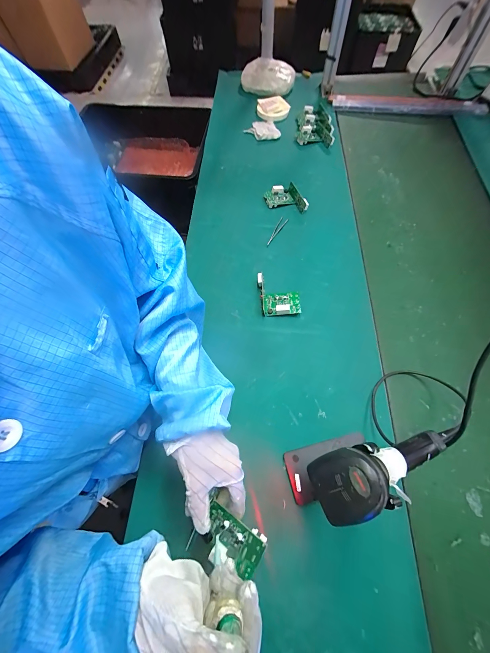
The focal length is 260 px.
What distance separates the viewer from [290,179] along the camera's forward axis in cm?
72.8

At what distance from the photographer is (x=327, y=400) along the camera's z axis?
49.7 centimetres

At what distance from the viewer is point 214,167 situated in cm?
82.2

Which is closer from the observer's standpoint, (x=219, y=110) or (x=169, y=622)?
(x=169, y=622)

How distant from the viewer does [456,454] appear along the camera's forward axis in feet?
1.48

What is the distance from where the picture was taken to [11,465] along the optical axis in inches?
7.05

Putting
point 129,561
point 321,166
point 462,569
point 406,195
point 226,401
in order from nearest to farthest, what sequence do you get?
point 129,561
point 226,401
point 462,569
point 321,166
point 406,195

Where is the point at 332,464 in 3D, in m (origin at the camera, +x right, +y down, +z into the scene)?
(0.098, 0.155, 0.288)

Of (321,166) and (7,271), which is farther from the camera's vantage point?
(321,166)

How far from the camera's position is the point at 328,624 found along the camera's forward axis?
36.8 centimetres

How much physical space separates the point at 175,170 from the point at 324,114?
2.267ft

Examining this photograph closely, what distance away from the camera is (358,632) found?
363 mm

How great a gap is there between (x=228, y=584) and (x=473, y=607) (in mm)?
419

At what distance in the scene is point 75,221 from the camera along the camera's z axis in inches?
7.20

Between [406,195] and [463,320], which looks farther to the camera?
[406,195]

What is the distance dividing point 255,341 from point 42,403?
0.41m

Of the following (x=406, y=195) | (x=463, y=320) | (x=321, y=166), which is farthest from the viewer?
(x=406, y=195)

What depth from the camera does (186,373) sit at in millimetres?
323

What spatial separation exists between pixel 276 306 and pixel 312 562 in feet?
1.44

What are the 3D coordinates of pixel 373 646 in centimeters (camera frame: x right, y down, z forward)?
(17.8, 44.3, 35.7)

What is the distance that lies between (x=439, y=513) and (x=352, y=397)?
0.22 meters

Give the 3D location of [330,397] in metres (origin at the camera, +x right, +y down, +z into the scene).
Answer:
(0.165, 0.138, 0.499)

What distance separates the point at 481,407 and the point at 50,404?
0.67 meters
